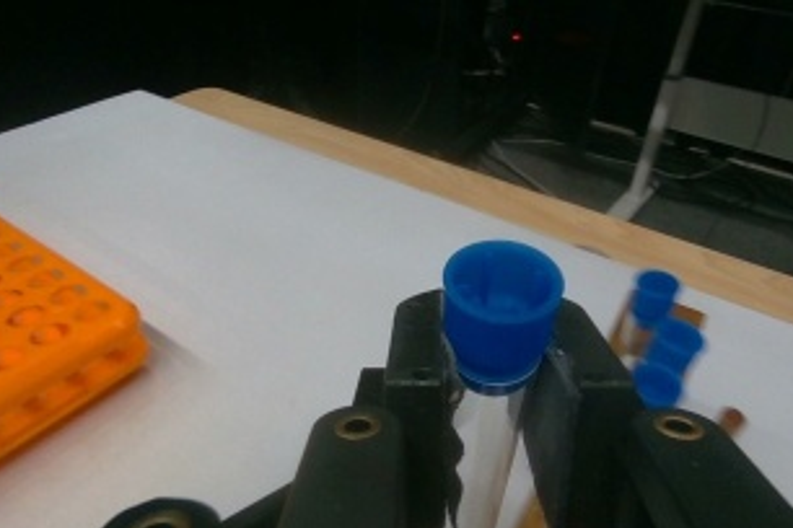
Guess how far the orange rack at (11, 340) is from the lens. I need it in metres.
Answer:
The depth is 0.275 m.
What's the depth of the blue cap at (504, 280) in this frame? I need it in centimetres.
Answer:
Roughly 8.6 cm from the viewpoint.
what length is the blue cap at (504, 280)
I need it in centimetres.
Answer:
About 2.2 cm, I think.
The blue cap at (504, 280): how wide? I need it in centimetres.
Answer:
I'd say 1.5 cm.
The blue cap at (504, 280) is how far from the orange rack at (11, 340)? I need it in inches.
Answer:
Best guess: 11.4 in.
